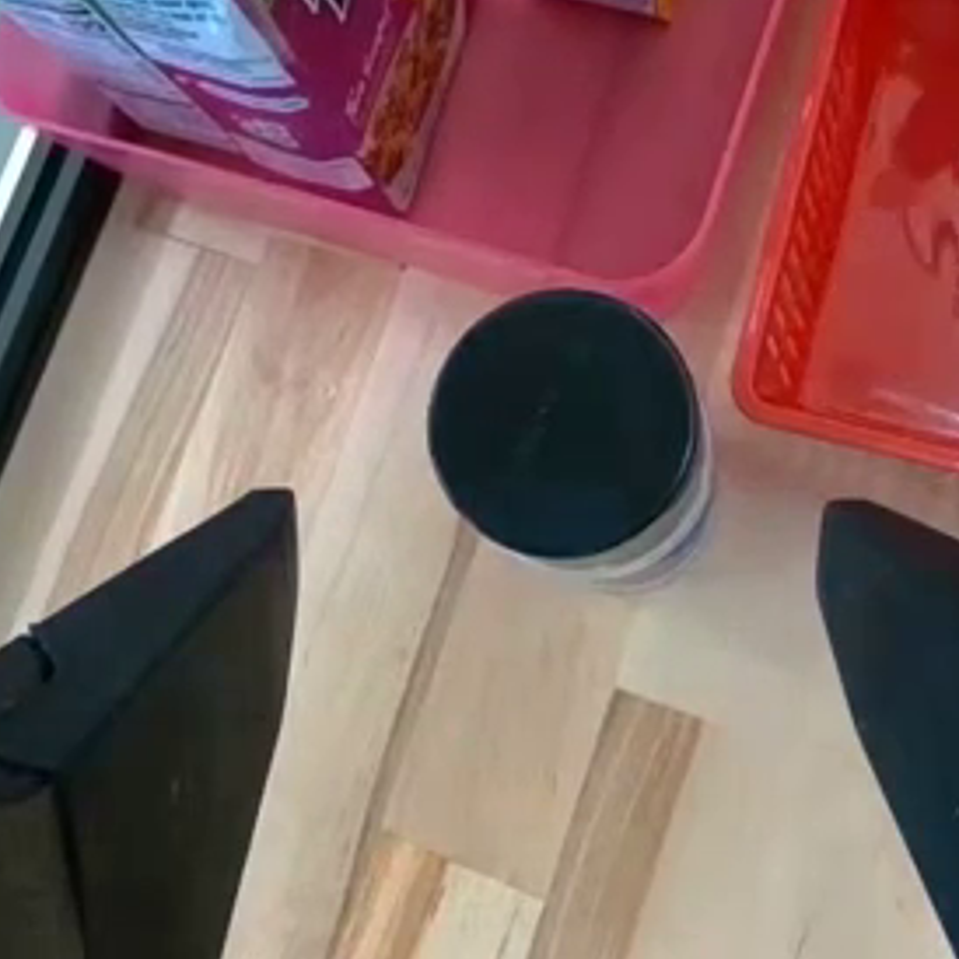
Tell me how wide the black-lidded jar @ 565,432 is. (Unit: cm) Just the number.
4.6
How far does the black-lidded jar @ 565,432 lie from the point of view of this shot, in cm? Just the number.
18.2
